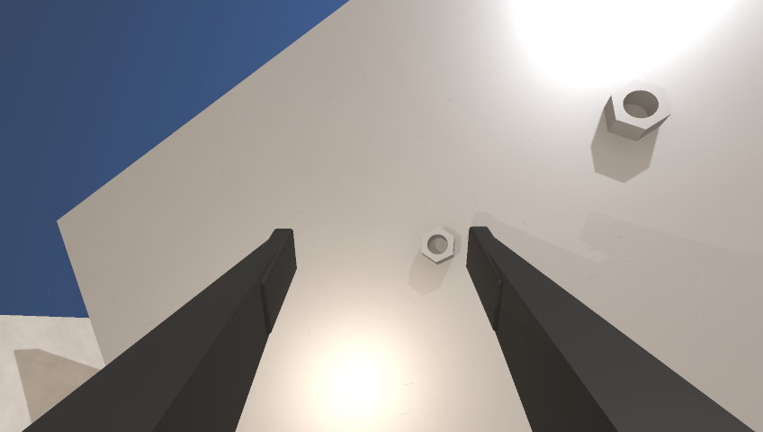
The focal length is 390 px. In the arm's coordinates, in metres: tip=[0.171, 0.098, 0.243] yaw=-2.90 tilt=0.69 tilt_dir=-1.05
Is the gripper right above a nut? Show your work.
Nut: pixel (437, 235)
Going straight down, the gripper lands at: (429, 290)
Offset right in the image ≈ 0.010 m
Offset up in the image ≈ 0.044 m
Image right, in the arm's axes = (cos(yaw), sin(yaw)) = (cos(-2.90), sin(-2.90)) = (-0.971, -0.239)
Image up, in the arm's axes = (-sin(yaw), cos(yaw)) = (0.239, -0.971)
Move = offset right × image right + offset up × image up = 0.010 × (-0.971, -0.239) + 0.044 × (0.239, -0.971) = (0.001, -0.045) m
New position = tip + move = (0.171, 0.098) + (0.001, -0.045) = (0.172, 0.053) m
Length of the move = √(0.001² + (-0.045)²) = 0.045 m
Lined up (within 0.02 m)? 0.045 ≥ 0.02, so no
